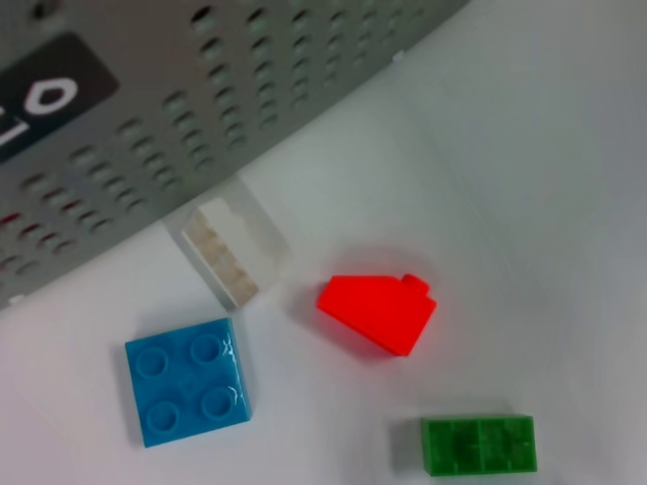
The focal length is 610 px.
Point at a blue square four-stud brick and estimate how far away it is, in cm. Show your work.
Pixel: (185, 369)
Edge pixels: (134, 395), (239, 370)
Span in the image = sqrt((239 - 134)^2 + (395 - 370)^2) = 108 px
Actual span ≈ 3.1 cm
Depth = focal length * actual span / span in the image = 610 * 3.1 / 108 = 17.5 cm
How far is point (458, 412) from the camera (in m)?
0.191
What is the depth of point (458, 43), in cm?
20.8
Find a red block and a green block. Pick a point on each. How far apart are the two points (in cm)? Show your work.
Red block: at (389, 308), depth ≈ 18.1 cm
Green block: at (468, 445), depth ≈ 18.1 cm
Difference in the image plane ≈ 4.6 cm
Depth difference = 18.1 - 18.1 = 0.0 cm
Distance = sqrt(difference in the image plane^2 + depth difference^2) = sqrt(4.6^2 + 0.0^2) = 4.6 cm
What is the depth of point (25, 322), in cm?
19.0
